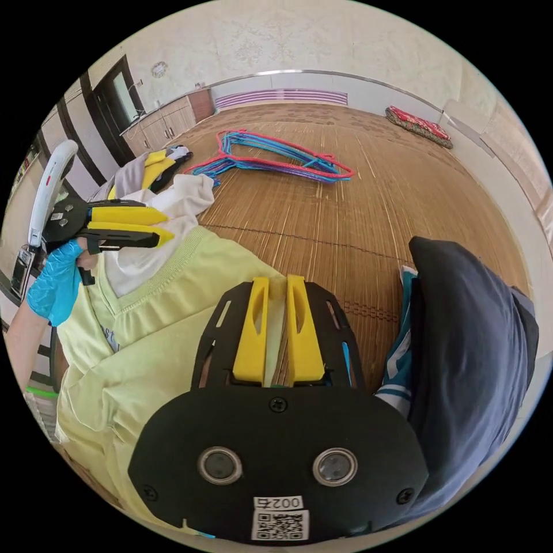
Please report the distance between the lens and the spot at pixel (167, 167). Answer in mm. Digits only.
411
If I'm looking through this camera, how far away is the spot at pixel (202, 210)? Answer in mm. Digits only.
302
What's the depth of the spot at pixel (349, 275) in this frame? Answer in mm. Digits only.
246
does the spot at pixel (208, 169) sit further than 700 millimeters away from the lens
no
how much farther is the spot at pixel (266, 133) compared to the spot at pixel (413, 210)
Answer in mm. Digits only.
252
